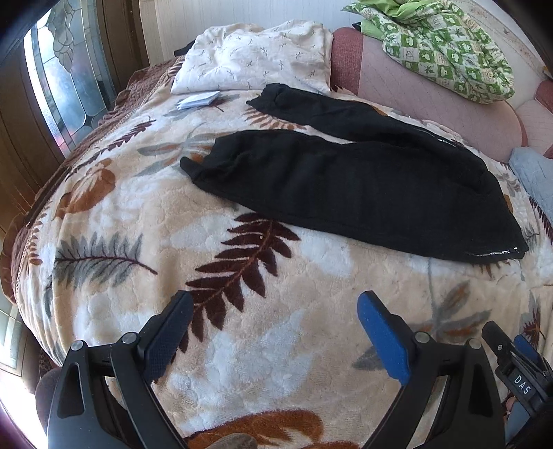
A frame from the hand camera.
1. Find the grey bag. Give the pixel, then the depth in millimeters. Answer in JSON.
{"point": null, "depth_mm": null}
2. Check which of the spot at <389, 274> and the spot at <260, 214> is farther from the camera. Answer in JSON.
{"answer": "spot at <260, 214>"}
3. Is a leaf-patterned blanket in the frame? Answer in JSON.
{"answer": true}
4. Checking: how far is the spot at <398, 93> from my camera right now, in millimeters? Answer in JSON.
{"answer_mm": 405}
